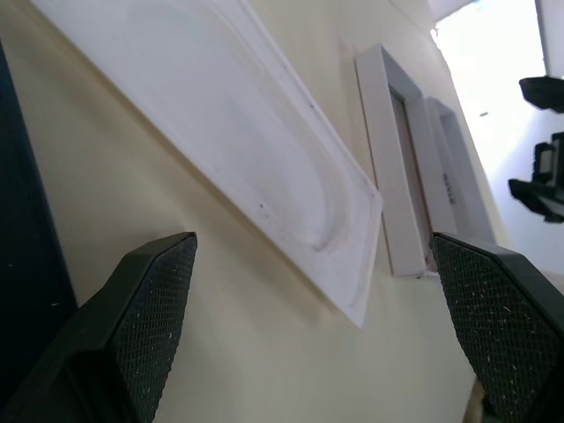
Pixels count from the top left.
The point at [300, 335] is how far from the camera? About 148 mm
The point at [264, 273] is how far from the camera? About 139 mm
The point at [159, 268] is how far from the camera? About 74 mm
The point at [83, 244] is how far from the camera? About 91 mm
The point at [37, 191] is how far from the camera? About 82 mm
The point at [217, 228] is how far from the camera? About 125 mm
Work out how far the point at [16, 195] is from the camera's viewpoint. About 78 mm
